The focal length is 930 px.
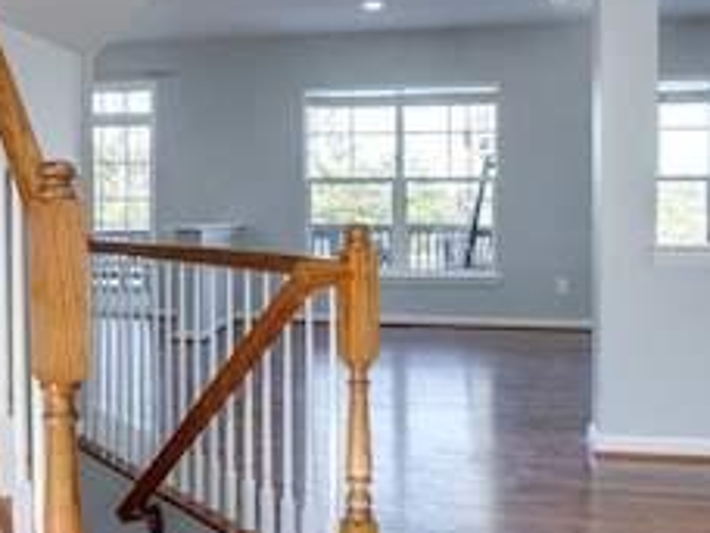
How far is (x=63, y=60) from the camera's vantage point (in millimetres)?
4287

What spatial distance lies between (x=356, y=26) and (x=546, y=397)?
3999 millimetres

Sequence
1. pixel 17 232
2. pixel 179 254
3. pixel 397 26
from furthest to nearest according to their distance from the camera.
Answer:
pixel 397 26 → pixel 179 254 → pixel 17 232

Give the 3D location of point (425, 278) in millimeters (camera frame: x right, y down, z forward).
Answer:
(580, 85, 8520)

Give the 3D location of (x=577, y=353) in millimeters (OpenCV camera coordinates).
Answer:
(1570, 607, 7116)

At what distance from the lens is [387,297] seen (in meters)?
8.55

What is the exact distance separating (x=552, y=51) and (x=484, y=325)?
2467 mm

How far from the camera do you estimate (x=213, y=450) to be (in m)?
3.21

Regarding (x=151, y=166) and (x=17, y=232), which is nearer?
(x=17, y=232)

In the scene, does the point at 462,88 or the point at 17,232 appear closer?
the point at 17,232

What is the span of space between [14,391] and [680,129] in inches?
296

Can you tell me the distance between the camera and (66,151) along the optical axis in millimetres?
4423

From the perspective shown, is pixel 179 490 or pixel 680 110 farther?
pixel 680 110

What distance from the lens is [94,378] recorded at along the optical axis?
13.4 ft

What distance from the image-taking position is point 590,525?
3305mm

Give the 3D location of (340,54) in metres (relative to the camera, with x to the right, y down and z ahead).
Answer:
(-0.16, -1.97, 8.50)

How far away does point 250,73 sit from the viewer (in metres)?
8.59

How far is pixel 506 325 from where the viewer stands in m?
8.42

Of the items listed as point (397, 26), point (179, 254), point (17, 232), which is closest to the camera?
point (17, 232)

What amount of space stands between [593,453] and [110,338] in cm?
212

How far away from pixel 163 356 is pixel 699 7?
5808mm

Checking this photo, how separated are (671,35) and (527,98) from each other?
4.10 ft

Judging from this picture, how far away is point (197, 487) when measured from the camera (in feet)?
10.9
